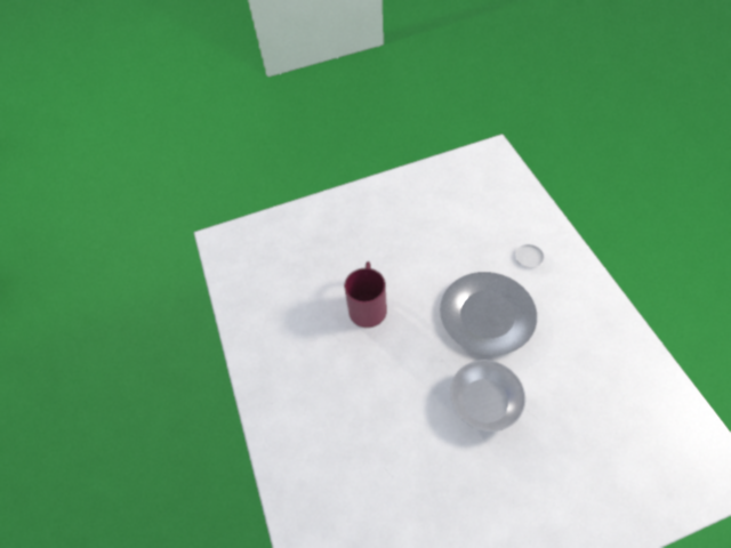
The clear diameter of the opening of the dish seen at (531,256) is 0.056 m.
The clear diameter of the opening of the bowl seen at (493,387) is 0.124 m.
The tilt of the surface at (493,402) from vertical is 90 deg.
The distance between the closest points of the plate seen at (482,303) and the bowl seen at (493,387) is 0.028 m.
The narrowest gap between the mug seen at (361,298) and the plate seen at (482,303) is 0.103 m.
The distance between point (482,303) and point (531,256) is 0.158 m.
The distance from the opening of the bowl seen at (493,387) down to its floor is 0.030 m.
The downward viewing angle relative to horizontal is 57 deg.
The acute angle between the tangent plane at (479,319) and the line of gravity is 90 deg.
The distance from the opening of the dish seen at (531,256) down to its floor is 0.007 m.
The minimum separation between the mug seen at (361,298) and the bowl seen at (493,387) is 0.181 m.
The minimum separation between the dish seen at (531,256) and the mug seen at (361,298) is 0.288 m.
